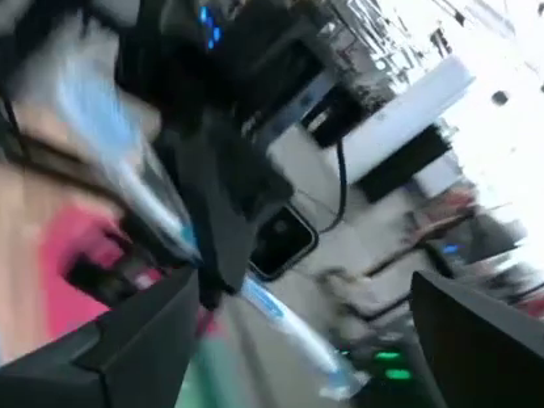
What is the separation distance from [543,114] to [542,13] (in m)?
1.039

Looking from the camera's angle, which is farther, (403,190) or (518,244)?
(403,190)

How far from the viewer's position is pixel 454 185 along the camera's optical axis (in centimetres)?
490.5

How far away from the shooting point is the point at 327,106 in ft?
0.772

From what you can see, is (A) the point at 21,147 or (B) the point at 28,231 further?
(A) the point at 21,147

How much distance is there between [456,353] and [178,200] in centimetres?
13.3

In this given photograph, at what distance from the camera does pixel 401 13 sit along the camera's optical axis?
16.859 feet

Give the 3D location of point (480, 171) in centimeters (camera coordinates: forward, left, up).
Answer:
(477.5, -232.5, 36.4)

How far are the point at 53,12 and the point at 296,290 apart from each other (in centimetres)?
296.4

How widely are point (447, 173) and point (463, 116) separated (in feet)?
2.225

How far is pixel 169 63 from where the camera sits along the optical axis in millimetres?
293

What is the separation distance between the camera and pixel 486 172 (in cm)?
475.0

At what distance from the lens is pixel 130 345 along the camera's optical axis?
0.066 metres

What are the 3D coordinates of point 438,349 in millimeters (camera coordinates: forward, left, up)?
(92, -36, -32)

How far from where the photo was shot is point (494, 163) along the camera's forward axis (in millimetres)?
4732

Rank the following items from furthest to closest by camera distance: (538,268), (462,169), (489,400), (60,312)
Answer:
(462,169) → (538,268) → (60,312) → (489,400)

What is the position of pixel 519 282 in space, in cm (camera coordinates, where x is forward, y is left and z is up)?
(441.1, -257.2, -81.8)

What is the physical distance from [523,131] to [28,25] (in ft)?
16.906

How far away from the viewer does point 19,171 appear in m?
0.633

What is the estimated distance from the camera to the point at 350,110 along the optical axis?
23.0 centimetres

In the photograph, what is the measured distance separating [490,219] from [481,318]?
367.6cm

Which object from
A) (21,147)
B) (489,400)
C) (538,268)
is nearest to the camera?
(489,400)

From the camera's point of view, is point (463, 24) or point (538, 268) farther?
point (463, 24)
